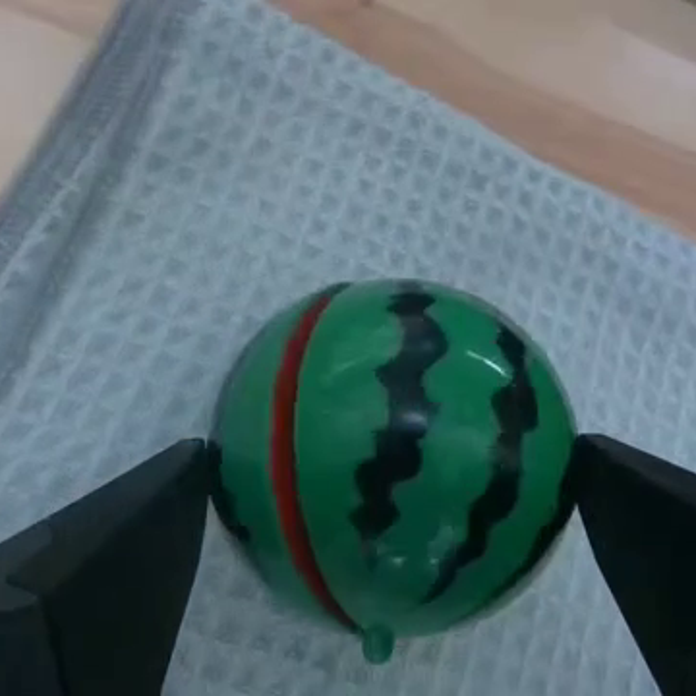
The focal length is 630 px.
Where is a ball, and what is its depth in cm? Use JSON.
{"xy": [393, 434], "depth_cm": 8.9}
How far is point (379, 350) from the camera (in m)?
0.093
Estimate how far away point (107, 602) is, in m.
0.069
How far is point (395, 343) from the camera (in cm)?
9.4
